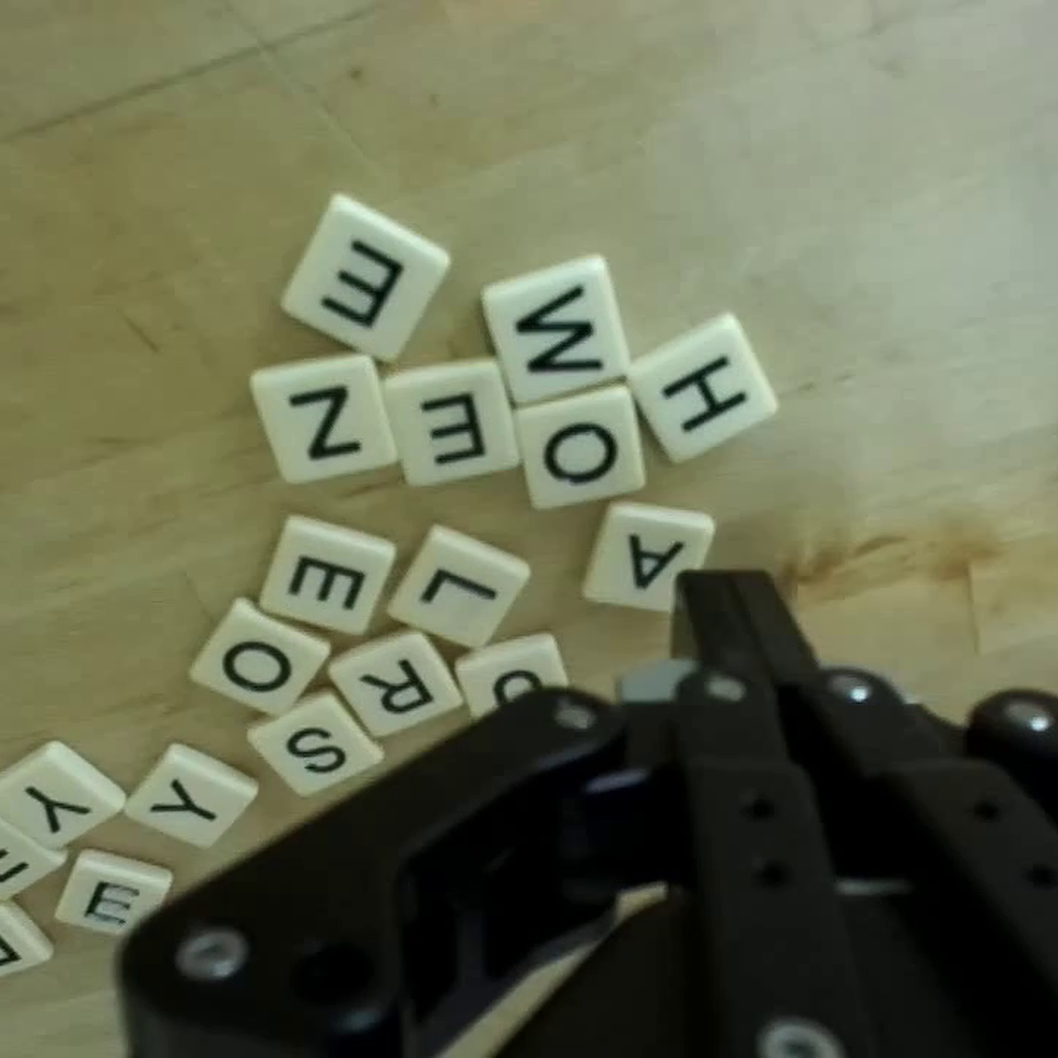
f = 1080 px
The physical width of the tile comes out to 19 millimeters.
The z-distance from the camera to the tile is 185 millimeters.
